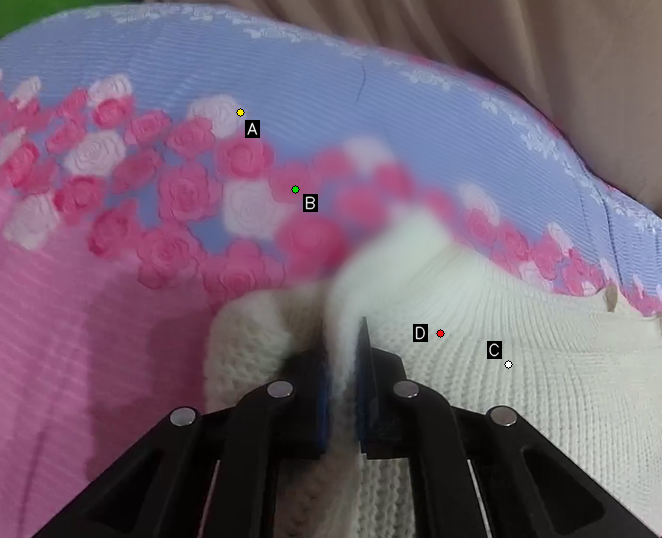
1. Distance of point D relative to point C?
around 4.8 centimetres
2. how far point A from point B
around 6.6 centimetres
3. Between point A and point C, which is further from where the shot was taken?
point A
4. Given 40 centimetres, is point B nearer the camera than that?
yes
